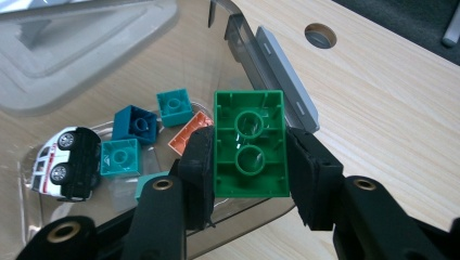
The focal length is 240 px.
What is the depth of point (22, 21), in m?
0.144
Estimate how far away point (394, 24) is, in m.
1.361
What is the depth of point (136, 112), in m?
0.234
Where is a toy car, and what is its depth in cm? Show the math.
Pixel: (65, 161)
Edge pixels: (57, 198), (80, 127)
Span in pixels = sqrt((80 - 57)**2 + (198 - 127)**2) = 75 px
Real span ~ 6.0 cm
Depth = focal length * real span / span in pixels = 240 * 6.0 / 75 = 19.2 cm
